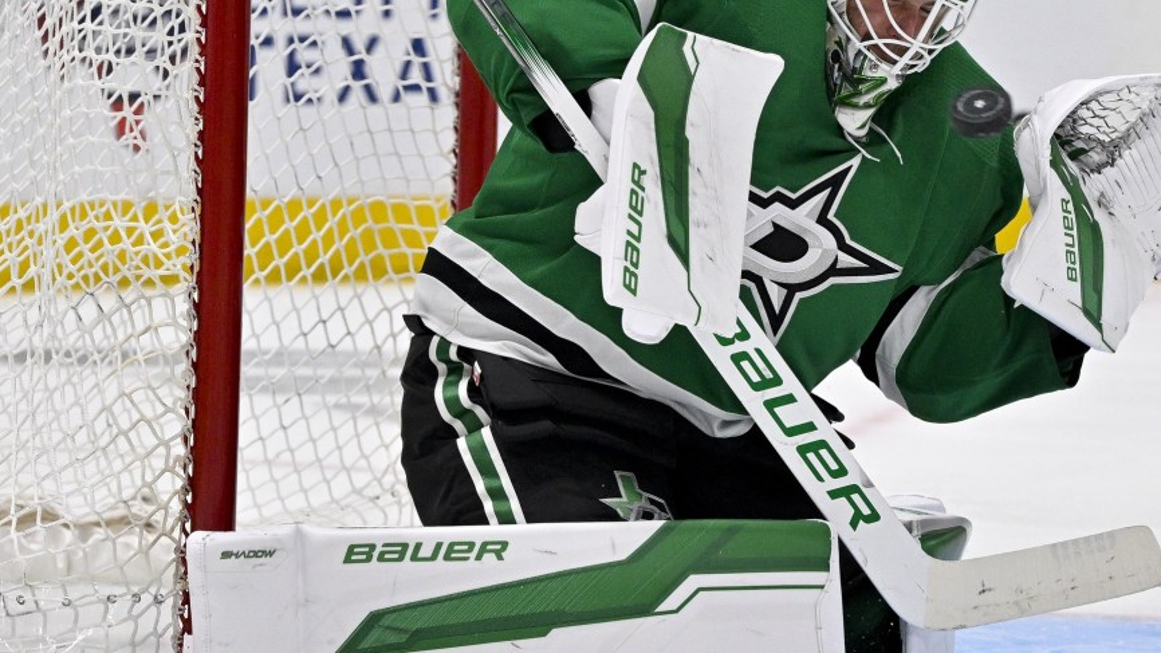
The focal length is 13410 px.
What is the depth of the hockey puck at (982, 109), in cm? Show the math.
Edge pixels: (950, 114), (1015, 114)
Actual span ≈ 7.7 cm
Apparent span = 1015 − 950 = 65 px
Distance = focal length × actual span ÷ apparent span = 13410 × 7.7 ÷ 65 = 1588.6 cm
